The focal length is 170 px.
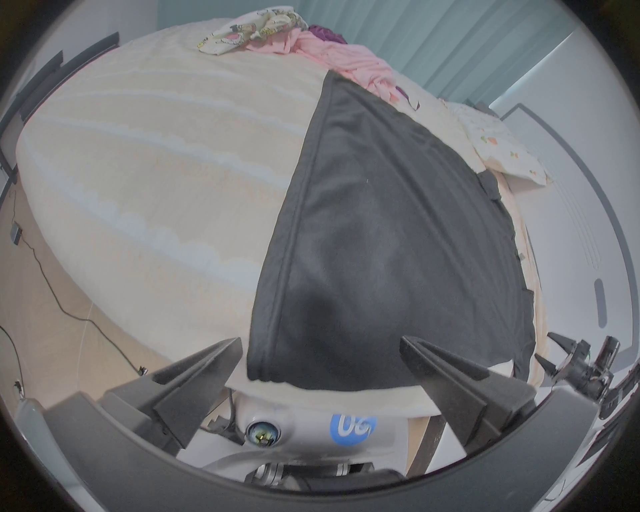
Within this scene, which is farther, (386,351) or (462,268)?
(462,268)

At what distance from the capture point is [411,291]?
130mm

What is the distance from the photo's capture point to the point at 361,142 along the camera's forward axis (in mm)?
173

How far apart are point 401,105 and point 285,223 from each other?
456 millimetres

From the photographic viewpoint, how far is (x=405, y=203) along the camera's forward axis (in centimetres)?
16.0

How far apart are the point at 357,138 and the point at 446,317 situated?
0.21 meters

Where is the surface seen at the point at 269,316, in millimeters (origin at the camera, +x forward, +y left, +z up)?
(92, 28, -34)

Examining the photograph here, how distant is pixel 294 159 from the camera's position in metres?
0.14

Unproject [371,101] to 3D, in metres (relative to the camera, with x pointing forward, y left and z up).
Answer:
(0.222, -0.087, 0.259)

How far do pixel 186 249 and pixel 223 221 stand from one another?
0.094 ft

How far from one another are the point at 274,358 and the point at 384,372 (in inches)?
3.02

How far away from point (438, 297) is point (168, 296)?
0.21 metres

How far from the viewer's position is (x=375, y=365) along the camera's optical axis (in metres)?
0.10

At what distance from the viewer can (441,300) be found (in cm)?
14.0

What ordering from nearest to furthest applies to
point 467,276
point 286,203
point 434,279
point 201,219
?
1. point 201,219
2. point 286,203
3. point 434,279
4. point 467,276

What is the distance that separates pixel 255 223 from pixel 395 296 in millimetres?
113

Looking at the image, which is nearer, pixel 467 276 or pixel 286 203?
pixel 286 203

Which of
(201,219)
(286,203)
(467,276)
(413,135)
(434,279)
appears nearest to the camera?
(201,219)

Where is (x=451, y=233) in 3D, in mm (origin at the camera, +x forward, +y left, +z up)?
(180, -162, 28)

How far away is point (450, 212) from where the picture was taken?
0.20 m

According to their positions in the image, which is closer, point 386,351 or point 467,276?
point 386,351

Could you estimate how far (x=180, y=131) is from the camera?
108 mm

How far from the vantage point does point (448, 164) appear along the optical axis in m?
0.26
